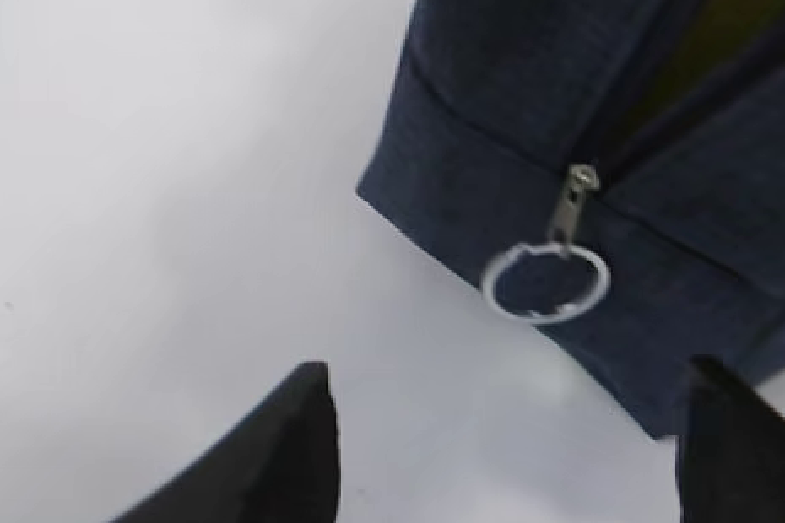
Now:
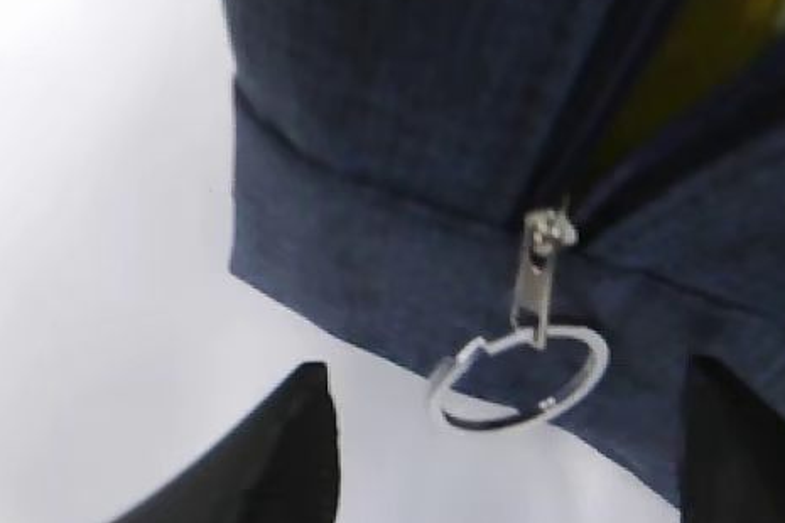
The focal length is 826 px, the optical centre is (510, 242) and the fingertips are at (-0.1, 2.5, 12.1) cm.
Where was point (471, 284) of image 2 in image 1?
[528, 208]
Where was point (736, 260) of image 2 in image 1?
[695, 219]
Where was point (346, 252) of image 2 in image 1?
[452, 177]
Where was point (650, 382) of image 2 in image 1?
[634, 307]
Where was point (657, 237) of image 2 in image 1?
[648, 194]
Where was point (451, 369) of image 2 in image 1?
[503, 259]
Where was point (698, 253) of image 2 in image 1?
[672, 210]
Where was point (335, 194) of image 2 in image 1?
[456, 134]
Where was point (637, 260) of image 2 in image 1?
[635, 210]
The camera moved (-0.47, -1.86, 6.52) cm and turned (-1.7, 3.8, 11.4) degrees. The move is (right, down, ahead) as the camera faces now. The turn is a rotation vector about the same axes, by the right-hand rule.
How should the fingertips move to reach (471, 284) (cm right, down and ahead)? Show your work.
Same point in image 1: (528, 208)
Lens distortion: small
Corrected for the turn = (528, 208) rotated by (1.7, -3.8, -11.4) degrees = (464, 186)
Parallax in y = 186 - 284 = -98 px
Pixels from centre = 186 - 242 = -56 px
Depth = (focal length * move down - pixels from centre * move ahead) / parallax = (826 * (-1.86) - (-56) * 6.52) / (-98) = (-1536.36 - (-365.12)) / (-98) = -1171.24 / (-98) = 12.0 cm
Right of the camera = (x - centre x) * depth / focal length = (471 - 510) * 12.0 / 826 = -0.6 cm
Down from the camera = (y - centre y) * depth / focal length = (284 - 242) * 12.0 / 826 = 0.6 cm
From the fingertips = (right, down, depth) - fingertips = (-0.6, 0.6, 12.0) - (-0.1, 2.5, 12.1) = (-0.5, -1.9, -0.1) cm
Between the fingers? no
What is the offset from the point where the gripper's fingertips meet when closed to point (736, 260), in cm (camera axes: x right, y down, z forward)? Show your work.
Same point in image 1: (695, 219)
Lens distortion: small
Corrected for the turn = (695, 219) rotated by (1.7, -3.8, -11.4) degrees = (628, 165)
Parallax in x = 628 - 736 = -108 px
Pixels from centre = 628 - 510 = 118 px
Depth = (focal length * move right - pixels from centre * move ahead) / parallax = (826 * (-0.47) - 118 * 6.52) / (-108) = (-388.22 - 769.36) / (-108) = -1157.58 / (-108) = 10.7 cm
Right of the camera = (x - centre x) * depth / focal length = (736 - 510) * 10.7 / 826 = 2.9 cm
Down from the camera = (y - centre y) * depth / focal length = (260 - 242) * 10.7 / 826 = 0.2 cm
From the fingertips = (right, down, depth) - fingertips = (2.9, 0.2, 10.7) - (-0.1, 2.5, 12.1) = (3.0, -2.3, -1.4) cm
Between the fingers? no
